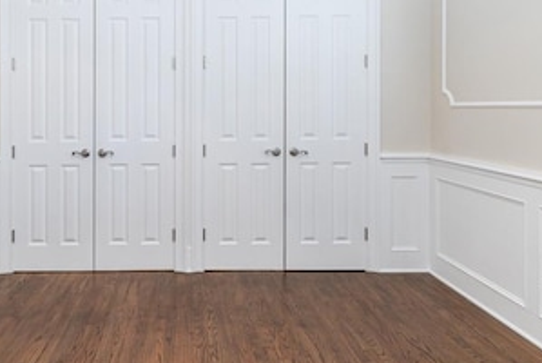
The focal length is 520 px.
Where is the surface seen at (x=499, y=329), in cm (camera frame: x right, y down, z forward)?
(123, 80, 307)

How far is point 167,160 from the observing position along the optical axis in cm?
382

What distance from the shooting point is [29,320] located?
9.61ft

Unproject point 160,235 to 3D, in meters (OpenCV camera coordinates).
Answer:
(-0.85, 0.40, 3.88)

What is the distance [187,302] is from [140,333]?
515 millimetres

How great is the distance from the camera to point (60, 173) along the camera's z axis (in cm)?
374

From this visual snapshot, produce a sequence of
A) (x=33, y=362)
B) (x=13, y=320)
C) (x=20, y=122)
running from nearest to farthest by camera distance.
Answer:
(x=33, y=362) → (x=13, y=320) → (x=20, y=122)

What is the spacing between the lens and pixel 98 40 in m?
3.66

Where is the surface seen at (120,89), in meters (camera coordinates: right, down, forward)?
(-1.14, -0.69, 3.73)

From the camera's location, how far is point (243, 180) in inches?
154

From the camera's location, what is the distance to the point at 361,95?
3942 millimetres

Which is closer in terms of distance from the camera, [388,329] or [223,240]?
[388,329]

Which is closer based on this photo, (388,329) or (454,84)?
(388,329)

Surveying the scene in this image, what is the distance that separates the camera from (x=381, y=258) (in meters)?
4.07

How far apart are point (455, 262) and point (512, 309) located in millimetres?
656

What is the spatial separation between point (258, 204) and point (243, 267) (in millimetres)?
490

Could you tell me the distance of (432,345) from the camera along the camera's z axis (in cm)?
283

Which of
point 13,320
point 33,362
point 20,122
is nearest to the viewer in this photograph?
point 33,362

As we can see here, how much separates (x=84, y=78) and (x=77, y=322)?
5.77 ft

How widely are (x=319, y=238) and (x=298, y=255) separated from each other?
0.21 m

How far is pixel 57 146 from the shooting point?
372cm

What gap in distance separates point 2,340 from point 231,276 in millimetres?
1621
